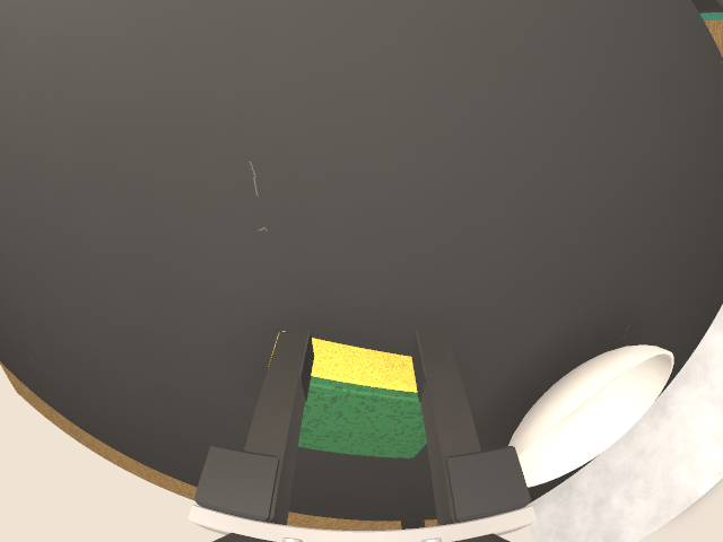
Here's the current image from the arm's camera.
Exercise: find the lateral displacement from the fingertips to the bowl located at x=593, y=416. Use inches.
9.7 inches right
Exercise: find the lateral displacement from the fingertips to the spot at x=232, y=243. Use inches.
2.5 inches left
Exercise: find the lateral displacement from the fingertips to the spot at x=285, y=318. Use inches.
1.6 inches left
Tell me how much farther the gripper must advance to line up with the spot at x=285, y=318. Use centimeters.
roughly 2.0 centimeters
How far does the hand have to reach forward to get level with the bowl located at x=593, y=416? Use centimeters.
roughly 1.0 centimeters
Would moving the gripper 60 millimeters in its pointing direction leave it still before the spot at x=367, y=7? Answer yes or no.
no
